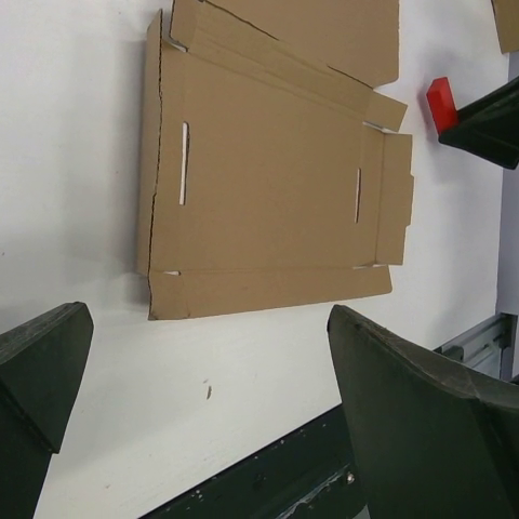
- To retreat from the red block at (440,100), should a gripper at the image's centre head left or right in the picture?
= left
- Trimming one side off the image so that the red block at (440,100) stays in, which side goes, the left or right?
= left
